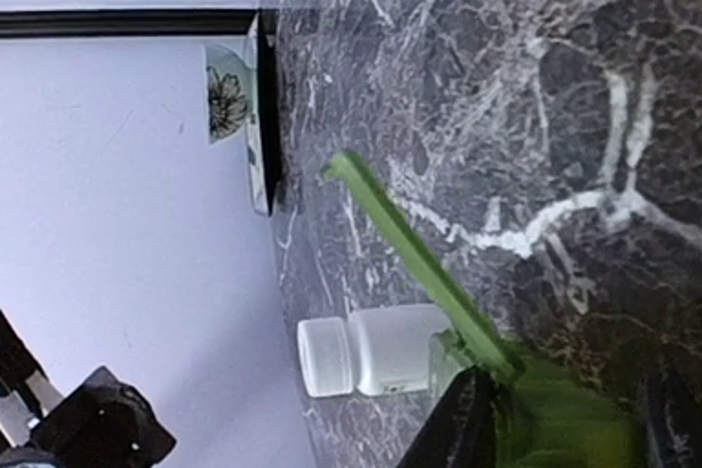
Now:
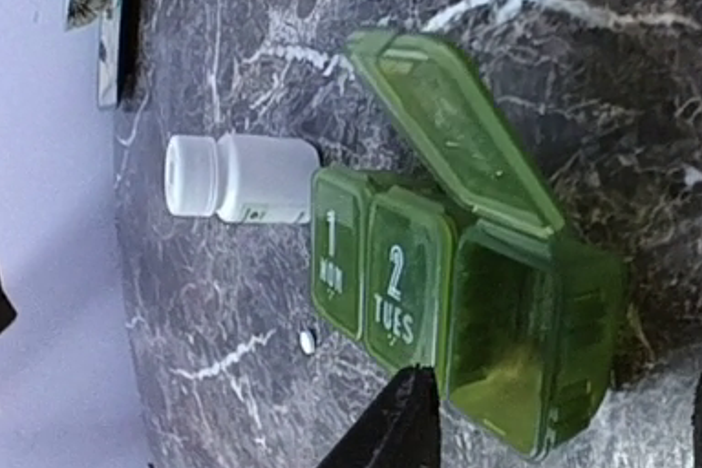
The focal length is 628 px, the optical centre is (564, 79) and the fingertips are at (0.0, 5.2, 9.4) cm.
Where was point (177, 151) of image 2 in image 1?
[305, 339]
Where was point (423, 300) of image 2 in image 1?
out of view
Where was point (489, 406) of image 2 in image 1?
out of view
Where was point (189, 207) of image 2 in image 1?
[326, 389]
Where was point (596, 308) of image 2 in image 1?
out of view
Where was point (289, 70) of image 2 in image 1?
[415, 226]
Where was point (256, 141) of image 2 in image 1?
[386, 318]
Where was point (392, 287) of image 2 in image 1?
out of view
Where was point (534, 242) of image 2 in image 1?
out of view
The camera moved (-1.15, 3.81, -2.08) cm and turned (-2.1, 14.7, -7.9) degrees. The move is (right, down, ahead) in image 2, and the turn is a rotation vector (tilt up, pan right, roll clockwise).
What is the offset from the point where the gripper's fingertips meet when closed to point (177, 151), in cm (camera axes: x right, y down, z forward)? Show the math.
In image 1: (305, 339)
Lens distortion: too large to triangulate
Estimated depth ≈ 16.8 cm
Right of the camera ≈ -11.9 cm
Down from the camera ≈ 2.2 cm
Offset = (right, down, depth) - fingertips = (-11.9, 2.2, 16.8) - (0.0, 5.2, 9.4) = (-11.9, -3.0, 7.4) cm
Is that point where the fingertips would close? no
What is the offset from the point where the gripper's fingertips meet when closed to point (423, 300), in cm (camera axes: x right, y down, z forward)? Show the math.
In image 1: out of view, so can't triangulate
Estimated depth ≈ 11.6 cm
Right of the camera ≈ -2.8 cm
Down from the camera ≈ 4.3 cm
Offset = (right, down, depth) - fingertips = (-2.8, 4.3, 11.6) - (0.0, 5.2, 9.4) = (-2.8, -0.9, 2.2) cm
Is that point where the fingertips would close? no
